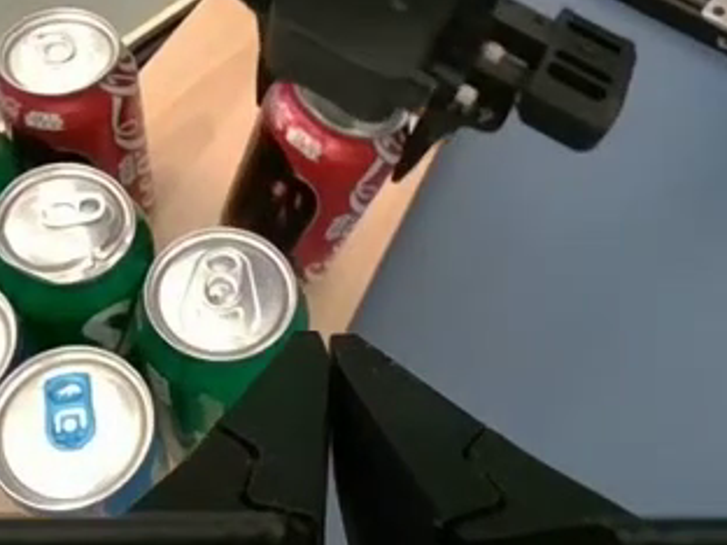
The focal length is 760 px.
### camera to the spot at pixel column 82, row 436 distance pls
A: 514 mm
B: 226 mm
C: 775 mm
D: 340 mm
B: 226 mm

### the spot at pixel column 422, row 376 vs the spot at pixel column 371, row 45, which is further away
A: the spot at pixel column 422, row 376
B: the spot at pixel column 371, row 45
A: the spot at pixel column 422, row 376

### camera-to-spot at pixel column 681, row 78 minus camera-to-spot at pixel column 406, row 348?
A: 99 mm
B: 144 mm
B: 144 mm

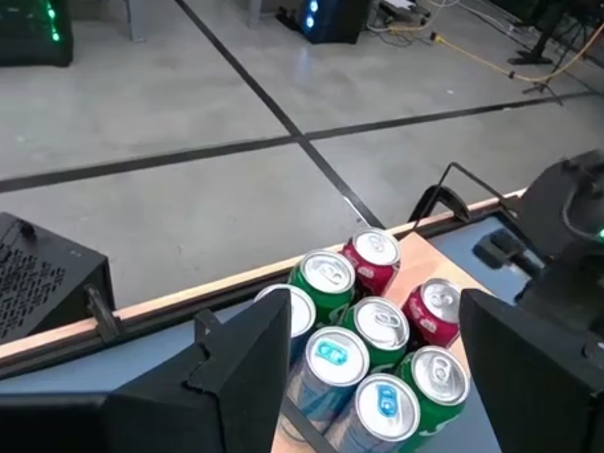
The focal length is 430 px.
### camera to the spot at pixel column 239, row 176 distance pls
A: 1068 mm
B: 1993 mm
B: 1993 mm

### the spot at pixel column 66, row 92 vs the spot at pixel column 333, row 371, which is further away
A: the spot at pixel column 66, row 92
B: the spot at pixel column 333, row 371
A: the spot at pixel column 66, row 92

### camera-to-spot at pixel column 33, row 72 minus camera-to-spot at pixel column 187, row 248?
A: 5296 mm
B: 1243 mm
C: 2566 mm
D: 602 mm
D: 602 mm

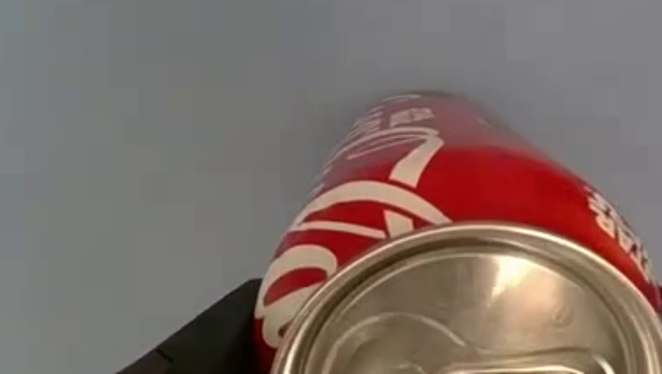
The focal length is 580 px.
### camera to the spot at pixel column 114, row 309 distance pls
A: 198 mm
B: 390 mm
A: 198 mm

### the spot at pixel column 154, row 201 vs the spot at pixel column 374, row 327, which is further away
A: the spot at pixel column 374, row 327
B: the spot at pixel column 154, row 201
B: the spot at pixel column 154, row 201

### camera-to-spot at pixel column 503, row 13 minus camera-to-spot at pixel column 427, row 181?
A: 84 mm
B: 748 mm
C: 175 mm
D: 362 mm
A: 84 mm

